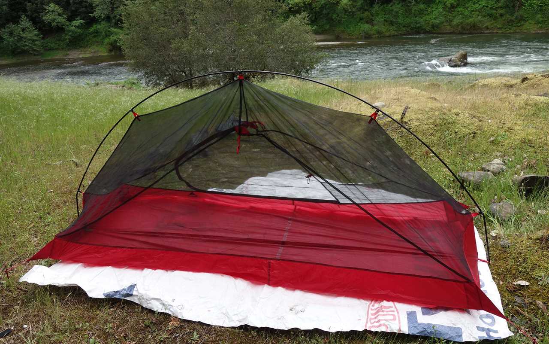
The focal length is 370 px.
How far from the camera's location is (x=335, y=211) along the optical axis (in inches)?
116

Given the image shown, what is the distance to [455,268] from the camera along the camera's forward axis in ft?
7.61

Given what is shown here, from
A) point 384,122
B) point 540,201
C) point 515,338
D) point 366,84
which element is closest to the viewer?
point 515,338

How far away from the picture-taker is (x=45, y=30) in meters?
33.2

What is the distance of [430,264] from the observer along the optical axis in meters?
2.39

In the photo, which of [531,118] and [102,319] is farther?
[531,118]

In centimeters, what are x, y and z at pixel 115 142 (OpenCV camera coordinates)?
(-236, -44, 545)

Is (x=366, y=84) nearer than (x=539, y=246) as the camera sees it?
No

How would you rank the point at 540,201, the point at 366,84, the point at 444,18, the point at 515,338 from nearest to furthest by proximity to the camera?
the point at 515,338, the point at 540,201, the point at 366,84, the point at 444,18

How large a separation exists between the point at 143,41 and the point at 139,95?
20.7 ft

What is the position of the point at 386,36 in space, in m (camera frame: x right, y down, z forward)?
(8.92, -10.82, 29.27)

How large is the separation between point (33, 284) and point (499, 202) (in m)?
3.90

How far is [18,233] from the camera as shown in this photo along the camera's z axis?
10.7 feet

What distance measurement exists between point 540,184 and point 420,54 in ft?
61.5

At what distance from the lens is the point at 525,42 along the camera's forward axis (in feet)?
69.4

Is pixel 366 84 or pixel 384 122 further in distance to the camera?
pixel 366 84

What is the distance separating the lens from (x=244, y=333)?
2238mm

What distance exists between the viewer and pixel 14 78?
18.2m

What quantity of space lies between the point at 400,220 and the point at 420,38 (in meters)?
27.3

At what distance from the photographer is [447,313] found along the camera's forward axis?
2.23 m

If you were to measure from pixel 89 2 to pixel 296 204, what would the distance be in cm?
3698

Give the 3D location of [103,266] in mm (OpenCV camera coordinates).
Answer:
(-1280, 708, 2738)

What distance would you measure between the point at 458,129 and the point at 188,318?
4226 mm
